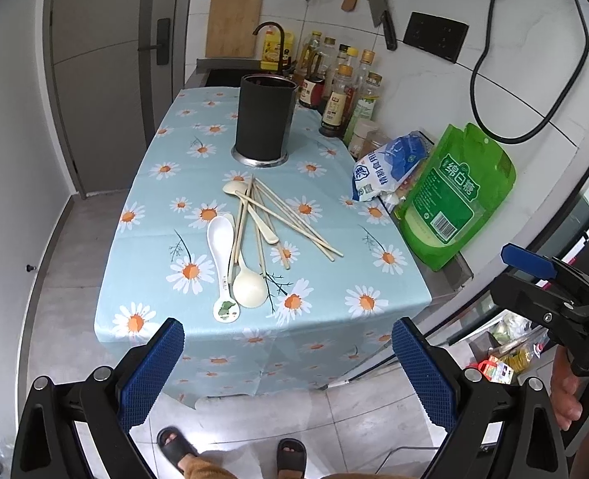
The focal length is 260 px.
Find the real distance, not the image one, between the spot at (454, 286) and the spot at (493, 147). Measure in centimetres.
23.3

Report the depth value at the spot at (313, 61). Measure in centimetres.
67.9

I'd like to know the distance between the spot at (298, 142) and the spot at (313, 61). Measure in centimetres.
35.2

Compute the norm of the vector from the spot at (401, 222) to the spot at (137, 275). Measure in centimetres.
43.8

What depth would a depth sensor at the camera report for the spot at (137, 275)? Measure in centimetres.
28.7

